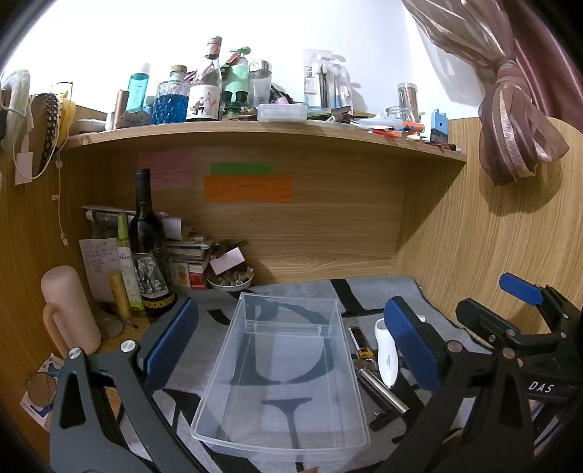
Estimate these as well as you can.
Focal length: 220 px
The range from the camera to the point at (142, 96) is 11.7 inches.
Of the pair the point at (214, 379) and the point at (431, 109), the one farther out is the point at (431, 109).
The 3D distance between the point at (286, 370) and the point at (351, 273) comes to 14.9 inches.
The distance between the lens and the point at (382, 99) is 19.5 inches.
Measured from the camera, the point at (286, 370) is 11.4 inches away.
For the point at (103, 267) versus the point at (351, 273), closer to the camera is the point at (103, 267).
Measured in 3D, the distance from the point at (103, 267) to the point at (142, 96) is 13.7 inches.
